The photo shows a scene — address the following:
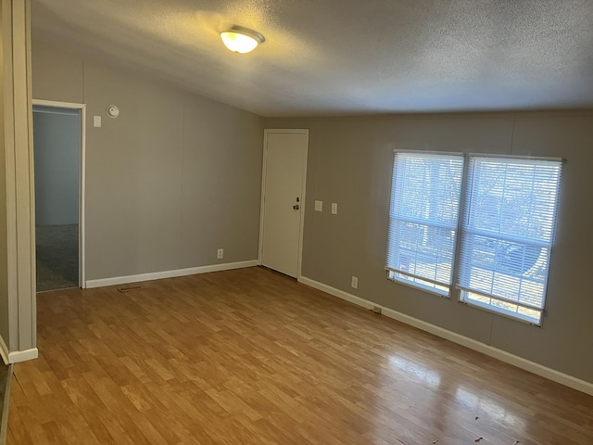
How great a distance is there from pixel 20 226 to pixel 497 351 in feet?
12.6

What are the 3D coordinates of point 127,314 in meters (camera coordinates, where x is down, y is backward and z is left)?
(0.88, -4.52, 1.62)

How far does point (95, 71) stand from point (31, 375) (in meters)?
3.14

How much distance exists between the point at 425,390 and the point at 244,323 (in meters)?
1.82

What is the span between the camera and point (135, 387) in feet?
10.5

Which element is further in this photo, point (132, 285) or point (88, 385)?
point (132, 285)

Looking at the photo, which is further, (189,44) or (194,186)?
(194,186)

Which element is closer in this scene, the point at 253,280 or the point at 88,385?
the point at 88,385

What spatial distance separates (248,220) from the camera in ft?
21.3

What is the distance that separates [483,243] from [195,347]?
102 inches

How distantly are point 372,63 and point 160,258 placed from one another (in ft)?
11.9

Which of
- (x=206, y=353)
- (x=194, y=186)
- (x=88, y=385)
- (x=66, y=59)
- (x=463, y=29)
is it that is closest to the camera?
(x=463, y=29)

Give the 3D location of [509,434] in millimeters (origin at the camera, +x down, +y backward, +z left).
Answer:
(1304, -2916, -1310)

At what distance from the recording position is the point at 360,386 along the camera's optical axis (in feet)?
11.1

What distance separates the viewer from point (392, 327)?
4.61 meters

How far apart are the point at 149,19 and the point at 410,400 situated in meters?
3.19

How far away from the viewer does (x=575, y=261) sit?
353cm

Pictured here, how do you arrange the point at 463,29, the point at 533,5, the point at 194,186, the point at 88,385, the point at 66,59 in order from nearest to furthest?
the point at 533,5 → the point at 463,29 → the point at 88,385 → the point at 66,59 → the point at 194,186

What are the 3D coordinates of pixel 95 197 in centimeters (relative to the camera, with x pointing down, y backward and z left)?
(-27, -512, 217)

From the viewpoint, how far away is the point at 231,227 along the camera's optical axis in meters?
6.32

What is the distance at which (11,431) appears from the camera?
2623mm

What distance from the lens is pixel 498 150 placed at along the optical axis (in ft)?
12.9

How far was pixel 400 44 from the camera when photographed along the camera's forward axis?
2.80m
